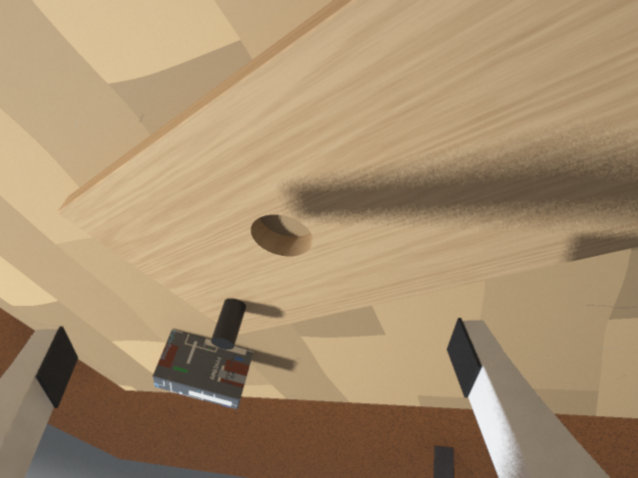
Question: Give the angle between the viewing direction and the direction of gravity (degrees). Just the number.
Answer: 51

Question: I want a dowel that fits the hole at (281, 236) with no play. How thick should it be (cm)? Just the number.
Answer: 2.4

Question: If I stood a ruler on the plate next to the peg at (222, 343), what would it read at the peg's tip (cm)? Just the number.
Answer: 2.1

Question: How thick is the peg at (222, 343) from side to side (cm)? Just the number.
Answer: 1.1

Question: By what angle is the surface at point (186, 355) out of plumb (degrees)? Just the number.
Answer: 0

